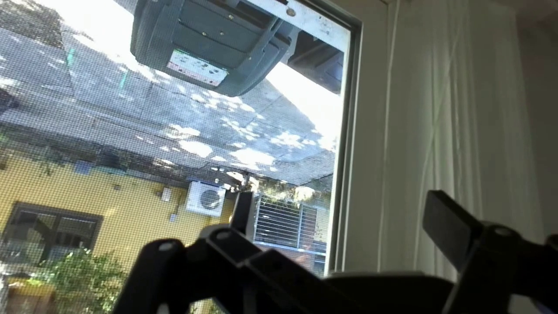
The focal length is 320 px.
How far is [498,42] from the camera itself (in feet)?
1.063

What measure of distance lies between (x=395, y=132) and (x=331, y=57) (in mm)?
112

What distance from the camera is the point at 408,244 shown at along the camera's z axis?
0.254 meters

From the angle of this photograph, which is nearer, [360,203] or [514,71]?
[360,203]

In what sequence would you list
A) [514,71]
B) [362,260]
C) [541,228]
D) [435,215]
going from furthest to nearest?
[514,71] > [541,228] > [362,260] > [435,215]

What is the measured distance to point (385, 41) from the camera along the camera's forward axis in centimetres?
32.8

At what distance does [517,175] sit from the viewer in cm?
27.9

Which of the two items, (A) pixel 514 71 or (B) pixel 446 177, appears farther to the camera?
(A) pixel 514 71

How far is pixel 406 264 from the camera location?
24.9cm

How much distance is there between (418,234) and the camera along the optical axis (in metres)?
0.253

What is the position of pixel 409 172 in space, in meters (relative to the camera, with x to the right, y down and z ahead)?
(0.110, 0.012, 0.274)

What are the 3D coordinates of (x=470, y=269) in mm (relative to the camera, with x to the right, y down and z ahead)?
(53, 31, 89)

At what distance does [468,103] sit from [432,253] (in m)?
0.133

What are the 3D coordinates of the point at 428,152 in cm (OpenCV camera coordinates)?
(12.5, -0.5, 27.1)

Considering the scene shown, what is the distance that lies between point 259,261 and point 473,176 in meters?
0.227

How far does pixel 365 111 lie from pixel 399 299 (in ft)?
0.727

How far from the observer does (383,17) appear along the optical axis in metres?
0.336

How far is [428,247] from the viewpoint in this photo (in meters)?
0.245

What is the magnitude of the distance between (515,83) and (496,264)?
0.981 ft

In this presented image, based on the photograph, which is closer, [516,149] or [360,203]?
[360,203]

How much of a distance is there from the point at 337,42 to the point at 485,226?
0.260 m

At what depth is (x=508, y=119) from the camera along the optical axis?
29.7 centimetres

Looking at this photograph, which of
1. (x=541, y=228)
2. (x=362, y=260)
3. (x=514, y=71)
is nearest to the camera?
(x=362, y=260)
